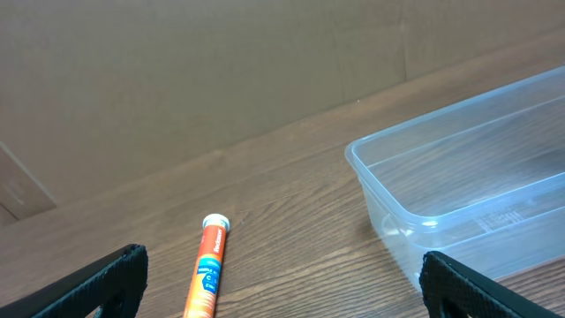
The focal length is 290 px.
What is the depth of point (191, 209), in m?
0.453
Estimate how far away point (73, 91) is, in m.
0.518
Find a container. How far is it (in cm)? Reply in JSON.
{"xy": [460, 170], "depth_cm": 34.4}
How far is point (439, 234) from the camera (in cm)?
17.9
